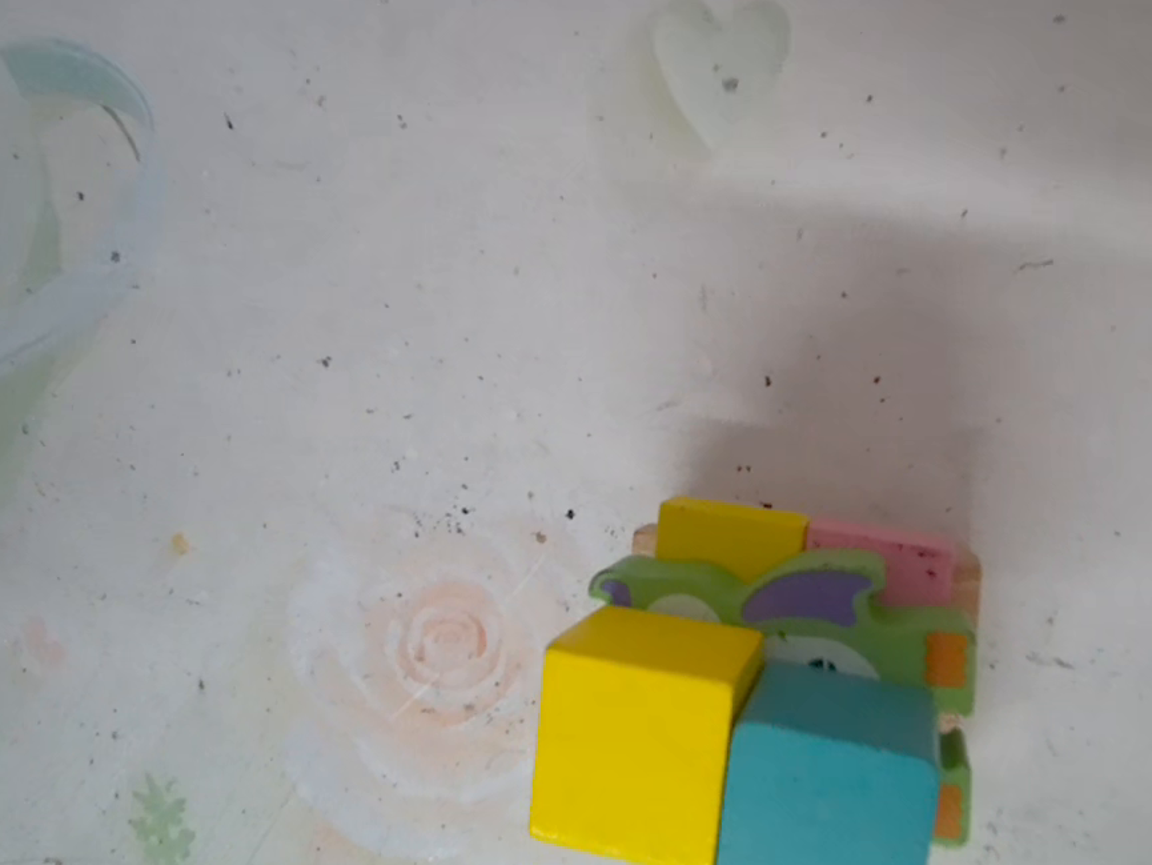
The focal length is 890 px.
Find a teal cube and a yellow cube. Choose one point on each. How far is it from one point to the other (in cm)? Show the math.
Teal cube: pixel (834, 739), depth ≈ 12.9 cm
Yellow cube: pixel (647, 677), depth ≈ 13.4 cm
Gap across the image ≈ 2.8 cm
Depth gap = 13.4 - 12.9 = 0.5 cm
Total distance = sqrt(gap across the image^2 + depth gap^2) = sqrt(2.8^2 + 0.5^2) = 2.8 cm
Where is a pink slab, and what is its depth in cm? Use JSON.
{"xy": [914, 555], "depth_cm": 17.1}
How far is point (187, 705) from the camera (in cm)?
26.3
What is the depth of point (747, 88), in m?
0.21
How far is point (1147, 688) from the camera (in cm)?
20.5
